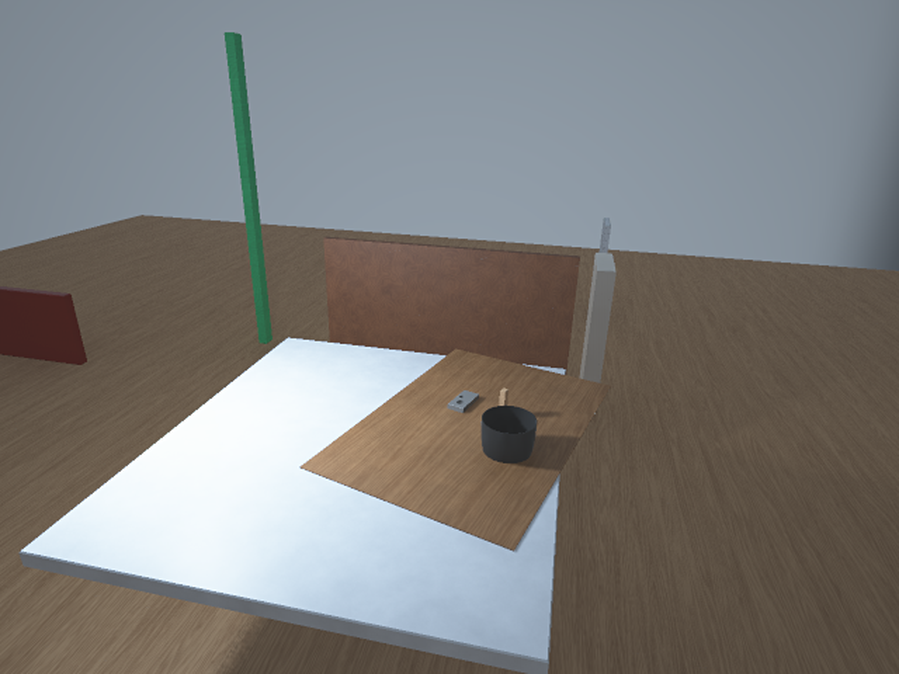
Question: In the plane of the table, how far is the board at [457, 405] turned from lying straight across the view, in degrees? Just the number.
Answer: 60

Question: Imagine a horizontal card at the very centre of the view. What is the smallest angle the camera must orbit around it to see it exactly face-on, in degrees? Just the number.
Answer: 67

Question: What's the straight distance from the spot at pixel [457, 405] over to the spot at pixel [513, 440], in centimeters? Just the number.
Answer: 21.1

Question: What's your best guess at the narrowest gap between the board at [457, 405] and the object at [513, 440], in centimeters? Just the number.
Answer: 9.9

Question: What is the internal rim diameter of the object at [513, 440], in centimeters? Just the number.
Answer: 9.5

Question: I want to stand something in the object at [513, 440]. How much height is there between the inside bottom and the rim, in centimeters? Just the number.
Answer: 5.9

